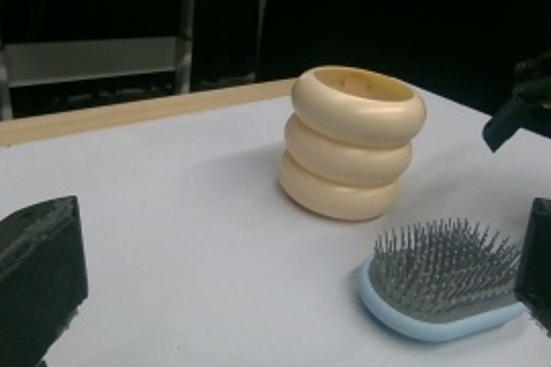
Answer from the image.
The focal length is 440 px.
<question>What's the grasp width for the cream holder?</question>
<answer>9.7 cm.</answer>
